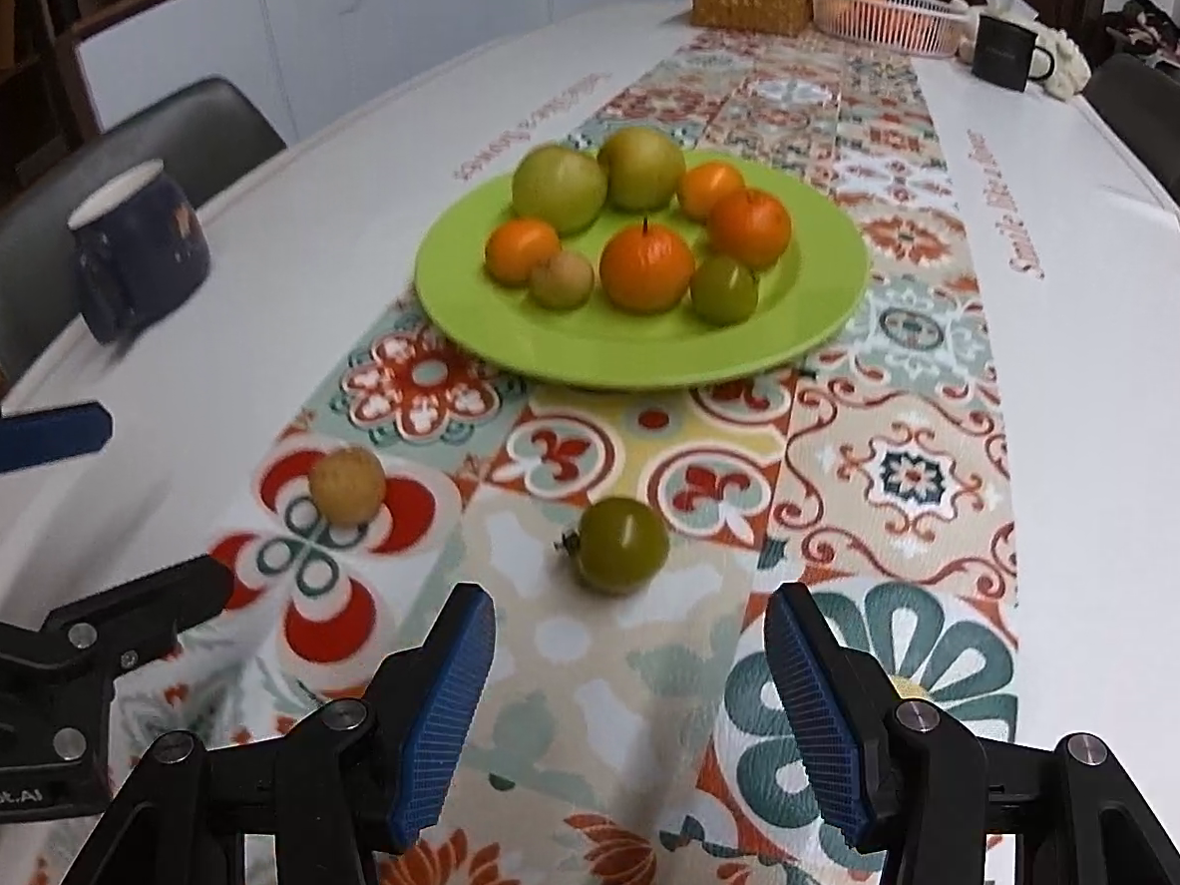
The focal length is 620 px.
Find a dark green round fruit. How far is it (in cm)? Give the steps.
Location: (617, 547)
Opposite edges: (583, 580), (653, 510)
Span in the image = √((653 - 583)² + (580 - 510)²) = 99 px
True span ≈ 2.8 cm
Distance = focal length · true span / span in the image = 620 · 2.8 / 99 = 17.5 cm
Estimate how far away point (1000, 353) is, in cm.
25.2
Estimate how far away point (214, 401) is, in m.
0.249
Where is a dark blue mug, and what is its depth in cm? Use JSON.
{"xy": [141, 240], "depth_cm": 26.6}
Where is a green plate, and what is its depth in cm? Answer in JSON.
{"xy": [595, 344], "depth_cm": 23.9}
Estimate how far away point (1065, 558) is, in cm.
17.9
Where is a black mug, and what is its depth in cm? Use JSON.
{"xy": [1005, 47], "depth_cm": 58.3}
